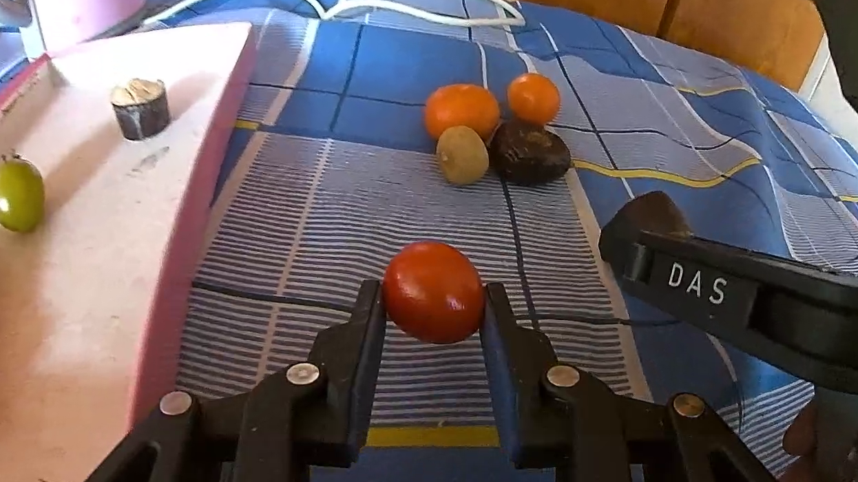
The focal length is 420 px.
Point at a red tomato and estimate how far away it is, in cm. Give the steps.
Pixel: (432, 285)
Endpoints: (433, 242), (433, 342)
Span in the image = 342 - 242 = 100 px
Real span ≈ 2.8 cm
Depth = focal length · real span / span in the image = 420 · 2.8 / 100 = 11.8 cm
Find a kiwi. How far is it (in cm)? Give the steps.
Pixel: (462, 154)
Endpoints: (448, 128), (475, 181)
Span in the image = √((475 - 448)² + (181 - 128)²) = 59 px
Real span ≈ 2.9 cm
Depth = focal length · real span / span in the image = 420 · 2.9 / 59 = 20.6 cm
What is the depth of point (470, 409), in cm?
12.1
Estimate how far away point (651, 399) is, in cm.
12.9
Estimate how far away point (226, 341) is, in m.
0.13
